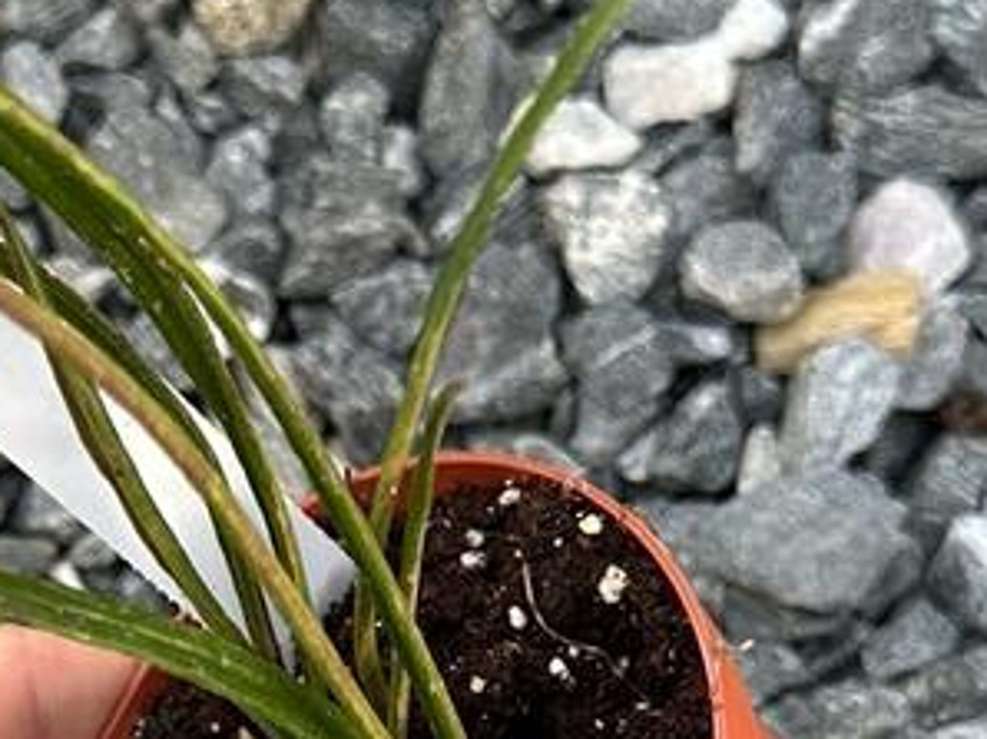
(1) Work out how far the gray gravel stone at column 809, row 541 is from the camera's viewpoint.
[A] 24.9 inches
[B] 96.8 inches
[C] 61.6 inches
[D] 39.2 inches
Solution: A
